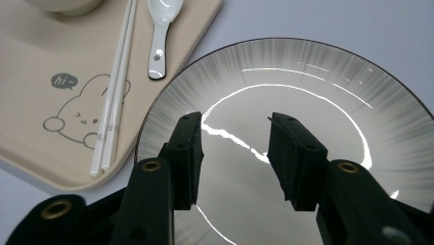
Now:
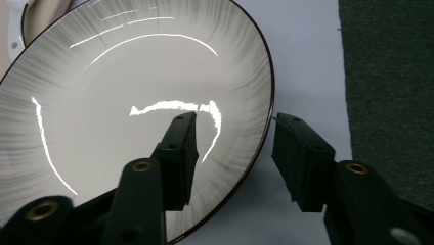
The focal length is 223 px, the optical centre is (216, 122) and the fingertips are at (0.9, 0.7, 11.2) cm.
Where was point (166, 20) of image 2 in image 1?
[311, 78]
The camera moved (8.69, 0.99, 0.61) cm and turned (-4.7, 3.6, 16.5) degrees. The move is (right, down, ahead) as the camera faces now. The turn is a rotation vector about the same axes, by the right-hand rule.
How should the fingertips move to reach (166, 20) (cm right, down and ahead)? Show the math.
In image 1: (311, 78)
Lens distortion: small
Without the rotation = (311, 78) rotated by (4.7, -3.6, -16.5) degrees = (278, 37)
Parallax in x = 278 − 166 = 112 px
Pixels from centre = 278 − 216 = 62 px
Depth = (focal length × move right − pixels from centre × move ahead) / parallax = (223 × 8.69 − 62 × 0.61) / 112 = (1937.87 − 37.82) / 112 = 1900.05 / 112 = 17.0 cm
Right of the camera = (x − centre x) × depth / focal length = (166 − 216) × 17.0 / 223 = -3.8 cm
Down from the camera = (y − centre y) × depth / focal length = (20 − 122) × 17.0 / 223 = -7.8 cm
From the fingertips = (right, down, depth) − fingertips = (-3.8, -7.8, 17.0) − (0.9, 0.7, 11.2) = (-4.7, -8.5, 5.8) cm
Would the fingertips close on that exact spot? no
